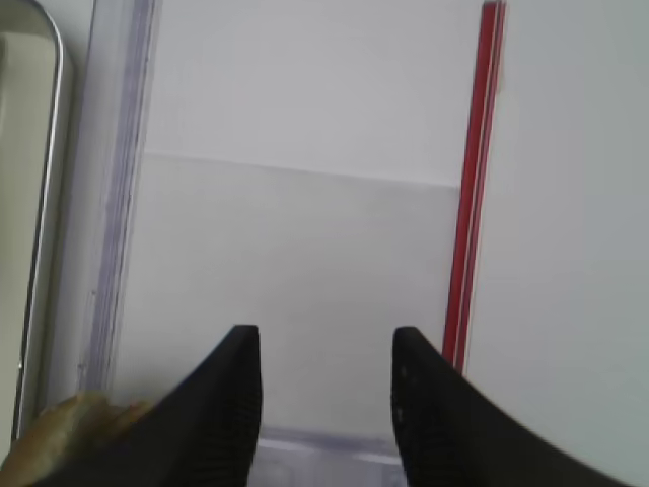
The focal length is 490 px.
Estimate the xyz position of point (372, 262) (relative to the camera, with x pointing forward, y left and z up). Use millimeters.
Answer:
(232, -21, -16)

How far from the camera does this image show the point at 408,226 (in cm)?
23.1

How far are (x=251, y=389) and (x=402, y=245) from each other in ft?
0.450

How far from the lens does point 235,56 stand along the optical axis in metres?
0.235

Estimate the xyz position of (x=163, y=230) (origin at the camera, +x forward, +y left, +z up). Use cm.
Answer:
(23.4, 7.7, -0.1)

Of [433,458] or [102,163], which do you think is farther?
[102,163]

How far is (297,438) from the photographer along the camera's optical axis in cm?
23.2

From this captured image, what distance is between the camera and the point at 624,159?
0.752 feet

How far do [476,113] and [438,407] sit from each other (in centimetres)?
17.9

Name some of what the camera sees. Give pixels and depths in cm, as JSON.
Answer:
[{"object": "sesame buns", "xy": [71, 427], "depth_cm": 16.2}]

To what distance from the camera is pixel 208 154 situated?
0.234 metres

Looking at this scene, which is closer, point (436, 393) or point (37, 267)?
point (436, 393)

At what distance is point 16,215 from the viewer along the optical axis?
0.235 metres

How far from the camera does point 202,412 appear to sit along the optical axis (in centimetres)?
7.9

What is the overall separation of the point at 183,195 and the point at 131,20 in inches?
3.38

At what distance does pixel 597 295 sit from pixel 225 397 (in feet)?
0.658

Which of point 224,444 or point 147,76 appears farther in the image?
point 147,76

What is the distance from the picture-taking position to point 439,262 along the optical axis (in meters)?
0.231
